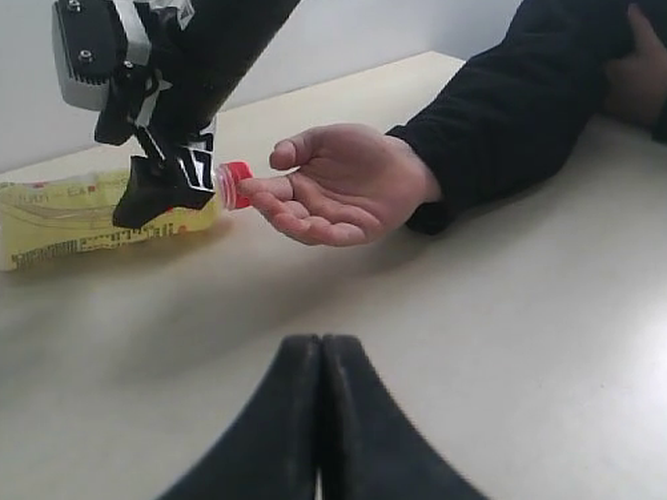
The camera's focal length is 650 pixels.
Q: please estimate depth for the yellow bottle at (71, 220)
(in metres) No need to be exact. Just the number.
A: 0.47
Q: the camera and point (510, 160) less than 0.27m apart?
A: no
